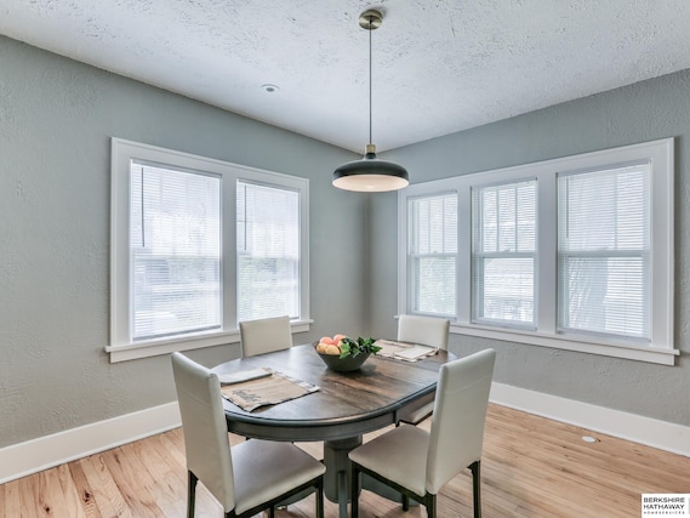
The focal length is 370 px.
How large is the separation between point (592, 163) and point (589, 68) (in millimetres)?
752

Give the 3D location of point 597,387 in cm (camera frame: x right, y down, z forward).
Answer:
(204, 104, 296)

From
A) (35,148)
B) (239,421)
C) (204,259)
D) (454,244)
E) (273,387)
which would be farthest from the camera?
(454,244)

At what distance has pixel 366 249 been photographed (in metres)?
4.67

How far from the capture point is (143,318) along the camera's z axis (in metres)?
2.83

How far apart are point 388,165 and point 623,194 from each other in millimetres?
2159

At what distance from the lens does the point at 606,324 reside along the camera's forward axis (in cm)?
298

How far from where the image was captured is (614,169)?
2.93m

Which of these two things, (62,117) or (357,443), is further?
(62,117)

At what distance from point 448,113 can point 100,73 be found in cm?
280

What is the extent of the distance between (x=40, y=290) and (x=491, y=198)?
3735 mm

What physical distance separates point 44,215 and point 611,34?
374cm

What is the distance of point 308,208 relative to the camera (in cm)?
400

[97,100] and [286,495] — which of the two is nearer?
[286,495]

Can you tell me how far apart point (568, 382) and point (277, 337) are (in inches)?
97.3

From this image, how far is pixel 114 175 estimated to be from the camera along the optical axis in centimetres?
266

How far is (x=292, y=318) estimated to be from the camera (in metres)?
3.87

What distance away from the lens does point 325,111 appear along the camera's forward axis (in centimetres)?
334

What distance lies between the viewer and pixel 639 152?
277cm

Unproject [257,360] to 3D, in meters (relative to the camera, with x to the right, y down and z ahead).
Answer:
(-0.54, 0.63, 2.26)

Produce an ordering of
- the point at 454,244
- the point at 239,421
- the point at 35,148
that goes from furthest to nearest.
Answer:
the point at 454,244 → the point at 35,148 → the point at 239,421

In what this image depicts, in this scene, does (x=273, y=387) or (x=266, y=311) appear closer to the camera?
(x=273, y=387)

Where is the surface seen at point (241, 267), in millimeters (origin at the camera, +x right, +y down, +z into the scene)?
(-971, 80, 3466)
